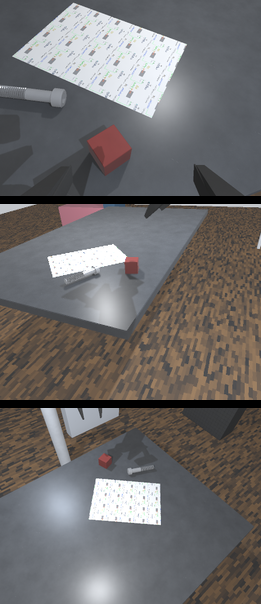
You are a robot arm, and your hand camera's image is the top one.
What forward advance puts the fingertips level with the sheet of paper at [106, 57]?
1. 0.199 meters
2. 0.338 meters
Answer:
2
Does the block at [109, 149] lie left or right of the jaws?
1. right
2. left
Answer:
2
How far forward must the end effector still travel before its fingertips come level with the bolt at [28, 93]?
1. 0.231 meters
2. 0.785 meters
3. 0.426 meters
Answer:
1
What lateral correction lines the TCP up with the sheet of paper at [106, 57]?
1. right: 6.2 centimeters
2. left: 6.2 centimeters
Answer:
2
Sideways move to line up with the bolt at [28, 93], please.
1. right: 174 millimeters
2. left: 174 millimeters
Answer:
2
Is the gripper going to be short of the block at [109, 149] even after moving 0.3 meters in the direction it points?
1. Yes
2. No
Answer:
2
